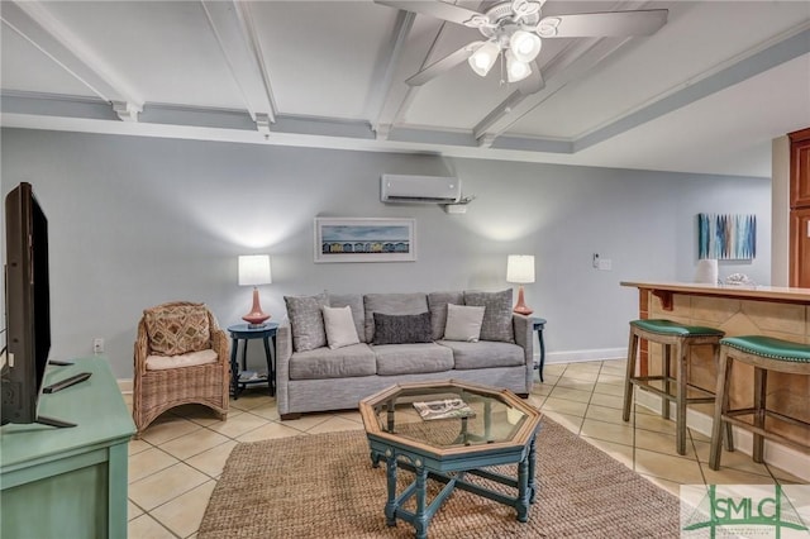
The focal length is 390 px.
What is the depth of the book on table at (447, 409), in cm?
209.6
